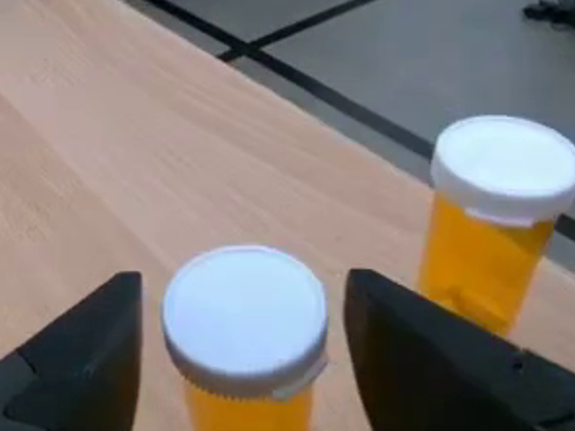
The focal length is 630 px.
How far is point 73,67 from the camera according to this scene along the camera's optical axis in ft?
0.90

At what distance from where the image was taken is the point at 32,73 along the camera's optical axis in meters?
0.27

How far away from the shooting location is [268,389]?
0.09 meters

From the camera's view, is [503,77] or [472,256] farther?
[503,77]

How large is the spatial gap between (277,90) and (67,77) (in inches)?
70.74

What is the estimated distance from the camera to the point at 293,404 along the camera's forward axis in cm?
10.2

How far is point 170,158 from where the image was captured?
0.741ft

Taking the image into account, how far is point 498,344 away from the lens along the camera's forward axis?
0.08 metres

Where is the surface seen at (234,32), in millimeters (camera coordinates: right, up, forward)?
(-200, 683, 2325)

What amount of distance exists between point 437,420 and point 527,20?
2537 mm

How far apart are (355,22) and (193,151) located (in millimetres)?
2264

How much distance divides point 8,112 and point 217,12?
7.611 ft

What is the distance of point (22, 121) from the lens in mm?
242

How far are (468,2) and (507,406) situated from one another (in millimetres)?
2629

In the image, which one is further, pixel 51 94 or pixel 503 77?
pixel 503 77

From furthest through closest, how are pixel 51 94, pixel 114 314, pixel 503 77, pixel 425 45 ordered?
1. pixel 425 45
2. pixel 503 77
3. pixel 51 94
4. pixel 114 314

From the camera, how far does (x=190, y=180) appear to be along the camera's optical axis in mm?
218

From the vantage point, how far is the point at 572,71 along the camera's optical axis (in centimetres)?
213.0

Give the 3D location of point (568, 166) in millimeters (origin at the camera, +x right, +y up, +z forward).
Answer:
(52, 9, 128)

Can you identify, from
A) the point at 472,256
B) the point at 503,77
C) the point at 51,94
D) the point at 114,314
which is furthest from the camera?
the point at 503,77

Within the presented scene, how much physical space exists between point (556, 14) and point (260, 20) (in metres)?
1.04

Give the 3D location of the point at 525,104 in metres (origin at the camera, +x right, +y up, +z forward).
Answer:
(0.691, 0.333, 1.995)

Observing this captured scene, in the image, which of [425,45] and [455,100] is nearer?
[455,100]
